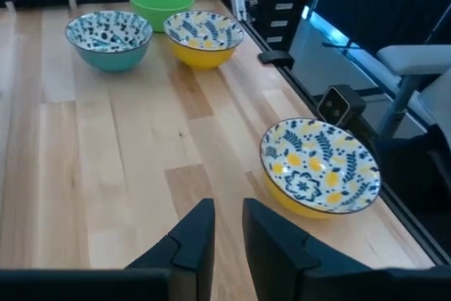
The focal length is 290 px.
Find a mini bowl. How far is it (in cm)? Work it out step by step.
Position in the image: (205, 34)
Edges: (170, 39), (242, 39)
Size in pixels = 242 - 170 = 72 px
Physical size: about 11.3 cm
Distance from the camera = focal length * physical size / size in pixels = 290 * 11.3 / 72 = 45.5 cm
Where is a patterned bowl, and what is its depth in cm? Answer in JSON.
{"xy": [319, 164], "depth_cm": 33.3}
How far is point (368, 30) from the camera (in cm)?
208.7
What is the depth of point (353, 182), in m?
0.302
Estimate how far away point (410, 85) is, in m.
0.762
